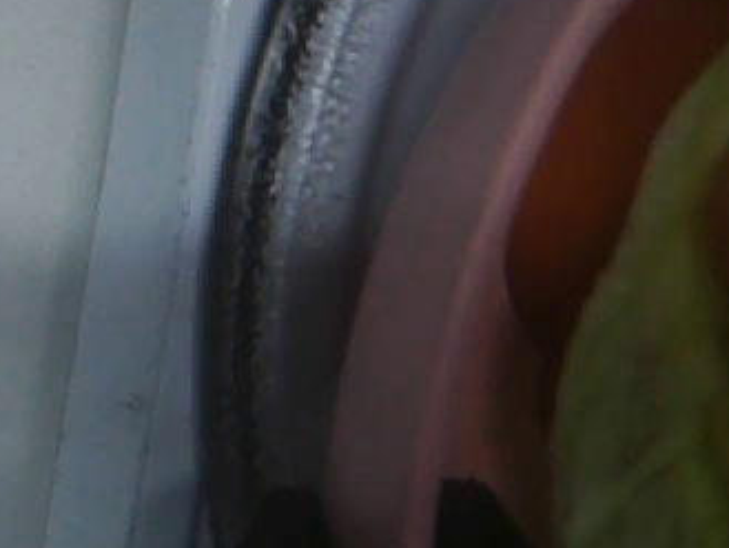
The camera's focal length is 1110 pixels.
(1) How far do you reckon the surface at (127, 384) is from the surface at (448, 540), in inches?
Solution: 2.4 in
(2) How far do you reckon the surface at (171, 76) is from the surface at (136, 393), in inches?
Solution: 1.7 in
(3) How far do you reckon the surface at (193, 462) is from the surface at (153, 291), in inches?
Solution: 0.9 in
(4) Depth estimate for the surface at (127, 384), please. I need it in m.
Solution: 0.149 m
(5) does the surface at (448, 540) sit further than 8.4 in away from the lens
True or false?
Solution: false
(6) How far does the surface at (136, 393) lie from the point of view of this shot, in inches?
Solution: 5.8 in
